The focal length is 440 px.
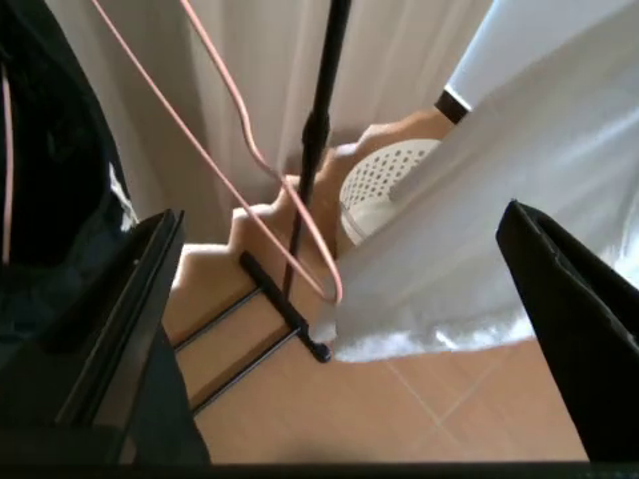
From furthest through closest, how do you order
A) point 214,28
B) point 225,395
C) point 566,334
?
point 225,395 → point 214,28 → point 566,334

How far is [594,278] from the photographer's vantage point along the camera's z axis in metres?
0.125

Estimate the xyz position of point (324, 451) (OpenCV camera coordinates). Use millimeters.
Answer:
(12, 554, 1129)

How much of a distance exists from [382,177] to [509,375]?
2.276 ft

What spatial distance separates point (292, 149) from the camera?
1059 mm

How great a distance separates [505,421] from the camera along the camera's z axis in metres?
1.222

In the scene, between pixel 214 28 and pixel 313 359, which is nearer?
pixel 214 28

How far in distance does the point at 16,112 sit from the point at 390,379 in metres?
1.140

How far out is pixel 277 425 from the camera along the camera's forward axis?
3.751 feet

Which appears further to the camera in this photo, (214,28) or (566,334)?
(214,28)

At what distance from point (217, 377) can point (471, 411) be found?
0.715 m

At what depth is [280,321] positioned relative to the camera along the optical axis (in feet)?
4.143

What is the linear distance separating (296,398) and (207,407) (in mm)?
238

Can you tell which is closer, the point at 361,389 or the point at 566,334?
the point at 566,334

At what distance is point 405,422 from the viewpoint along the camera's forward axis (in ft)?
3.909

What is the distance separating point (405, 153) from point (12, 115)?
3.469ft

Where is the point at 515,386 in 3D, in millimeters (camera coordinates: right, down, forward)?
(572, 430, 1273)

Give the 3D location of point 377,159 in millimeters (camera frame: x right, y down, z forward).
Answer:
(165, -231, 1249)

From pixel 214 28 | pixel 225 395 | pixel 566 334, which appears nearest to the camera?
pixel 566 334

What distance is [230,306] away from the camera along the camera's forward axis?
124.9 centimetres

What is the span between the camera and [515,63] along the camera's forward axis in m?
1.361

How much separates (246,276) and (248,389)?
1.082 feet

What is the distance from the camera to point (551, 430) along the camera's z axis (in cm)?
122.1
